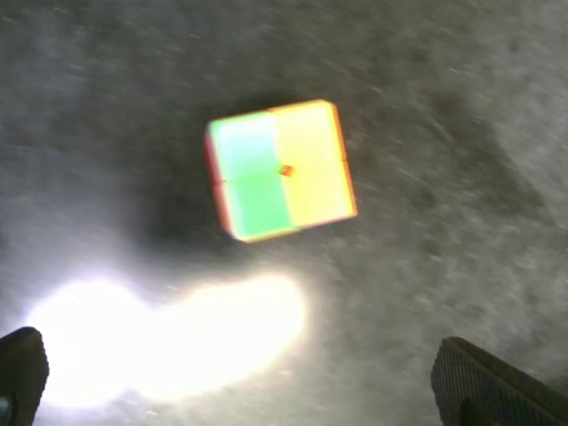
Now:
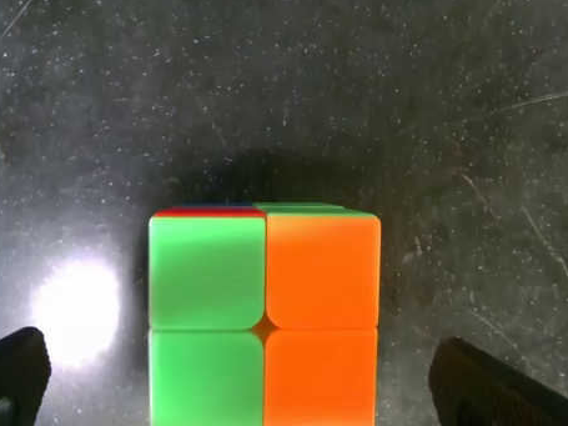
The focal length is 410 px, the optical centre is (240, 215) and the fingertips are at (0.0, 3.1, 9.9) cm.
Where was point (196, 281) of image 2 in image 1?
[242, 151]
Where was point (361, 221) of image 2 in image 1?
[319, 103]
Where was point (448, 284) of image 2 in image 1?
[379, 154]
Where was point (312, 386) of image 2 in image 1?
[315, 194]
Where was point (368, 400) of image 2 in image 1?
[345, 195]
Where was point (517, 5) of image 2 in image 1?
out of view
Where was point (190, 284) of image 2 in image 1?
[238, 153]
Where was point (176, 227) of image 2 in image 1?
[226, 124]
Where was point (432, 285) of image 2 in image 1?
[371, 157]
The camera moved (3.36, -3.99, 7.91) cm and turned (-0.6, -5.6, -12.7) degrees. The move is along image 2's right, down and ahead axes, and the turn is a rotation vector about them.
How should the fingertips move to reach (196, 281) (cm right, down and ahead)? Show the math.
Same point in image 1: (242, 151)
Lens distortion: small
Without the rotation = (242, 151) rotated by (0.6, 5.6, 12.7) degrees = (297, 153)
Disparity in y = 153 - 281 = -128 px
Pixels from centre = 153 - 215 = -62 px
Depth = (focal length × move down - pixels from centre × move ahead) / disparity = (410 × (-3.99) - (-62) × 7.91) / (-128) = (-1635.9 - (-490.42)) / (-128) = -1145.48 / (-128) = 8.9 cm
Right of the camera = (x - centre x) × depth / focal length = (196 - 240) × 8.9 / 410 = -1.0 cm
Down from the camera = (y - centre y) × depth / focal length = (281 - 215) × 8.9 / 410 = 1.4 cm
Offset = (right, down, depth) - fingertips = (-1.0, 1.4, 8.9) - (0.0, 3.1, 9.9) = (-1.0, -1.7, -1.0) cm
Between the fingers? no
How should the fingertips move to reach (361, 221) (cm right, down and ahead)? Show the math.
Same point in image 1: (319, 103)
Lens distortion: small
Without the rotation = (319, 103) rotated by (0.6, 5.6, 12.7) degrees = (386, 121)
Disparity in y = 121 - 221 = -100 px
Pixels from centre = 121 - 215 = -94 px
Depth = (focal length × move down - pixels from centre × move ahead) / disparity = (410 × (-3.99) - (-94) × 7.91) / (-100) = (-1635.9 - (-743.54)) / (-100) = -892.36 / (-100) = 8.9 cm
Right of the camera = (x - centre x) × depth / focal length = (361 - 240) × 8.9 / 410 = 2.6 cm
Down from the camera = (y - centre y) × depth / focal length = (221 - 215) × 8.9 / 410 = 0.1 cm
Offset = (right, down, depth) - fingertips = (2.6, 0.1, 8.9) - (0.0, 3.1, 9.9) = (2.6, -3.0, -1.0) cm
Between the fingers? no
